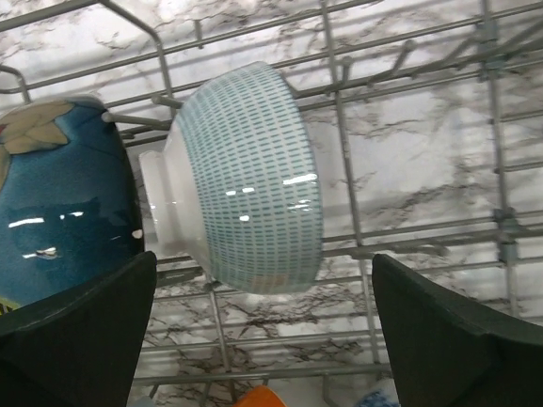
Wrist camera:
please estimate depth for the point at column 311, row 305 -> ~29.0 cm.
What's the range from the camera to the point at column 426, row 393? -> ~9.2 cm.
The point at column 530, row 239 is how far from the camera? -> ~25.1 cm.
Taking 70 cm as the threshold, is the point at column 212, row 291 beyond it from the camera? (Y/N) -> N.
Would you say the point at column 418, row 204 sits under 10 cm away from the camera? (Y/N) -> N.
